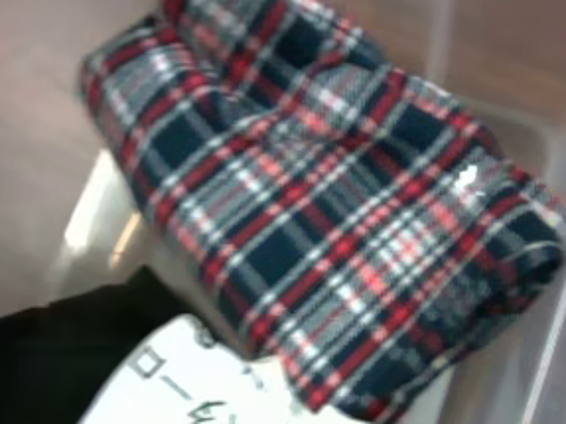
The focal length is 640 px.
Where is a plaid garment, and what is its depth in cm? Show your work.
Location: (338, 198)
Opposite edges: (146, 17), (476, 347)
Size in pixels = √((476 − 146)² + (347 − 17)²) = 467 px
True size ≈ 21.7 cm
Distance = focal length × true size / size in pixels = 640 × 21.7 / 467 = 29.7 cm
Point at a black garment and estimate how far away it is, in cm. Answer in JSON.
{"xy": [46, 352], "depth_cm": 26.9}
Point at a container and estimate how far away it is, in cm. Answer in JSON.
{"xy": [563, 24], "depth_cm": 26.9}
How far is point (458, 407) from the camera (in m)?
0.32
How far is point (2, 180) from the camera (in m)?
0.30
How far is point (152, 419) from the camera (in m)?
0.24
